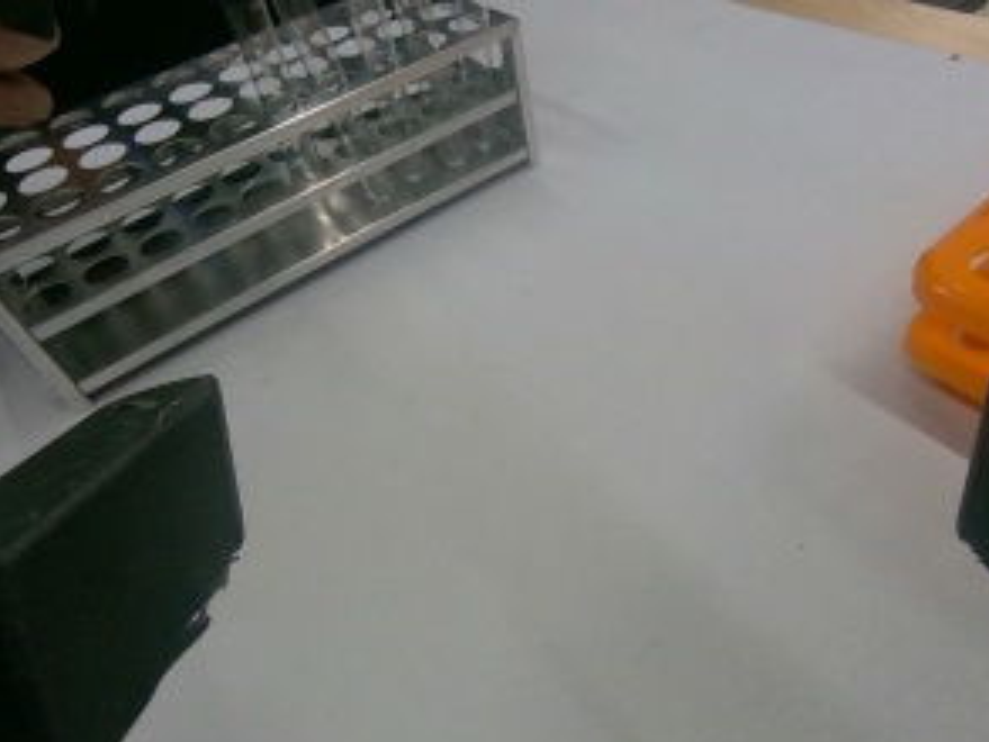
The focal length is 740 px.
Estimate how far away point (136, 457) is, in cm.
6.9
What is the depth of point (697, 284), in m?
0.30
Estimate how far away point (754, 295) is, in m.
0.29
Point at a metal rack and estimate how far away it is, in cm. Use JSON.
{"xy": [200, 143], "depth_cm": 28.7}
